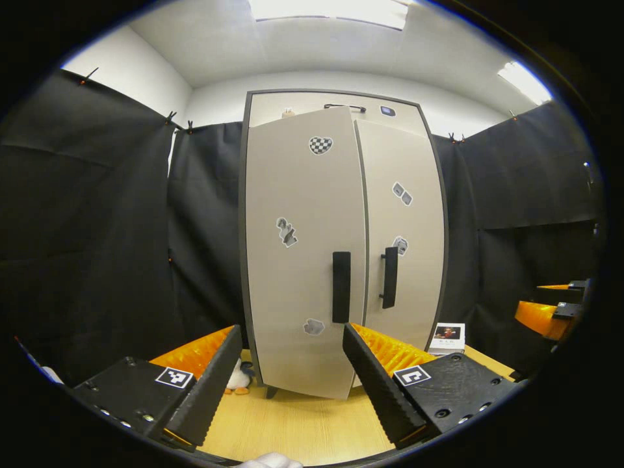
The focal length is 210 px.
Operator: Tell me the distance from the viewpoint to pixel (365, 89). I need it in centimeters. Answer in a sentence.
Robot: Looking through the camera, pixel (365, 89) is about 153.1 centimeters away.
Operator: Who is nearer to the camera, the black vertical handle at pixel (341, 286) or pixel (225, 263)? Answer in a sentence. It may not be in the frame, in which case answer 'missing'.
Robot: For the black vertical handle at pixel (341, 286) versus pixel (225, 263), closer to the camera is the black vertical handle at pixel (341, 286).
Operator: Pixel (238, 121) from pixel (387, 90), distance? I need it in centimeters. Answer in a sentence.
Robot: The straight-line distance between pixel (238, 121) and pixel (387, 90) is 154.9 centimeters.
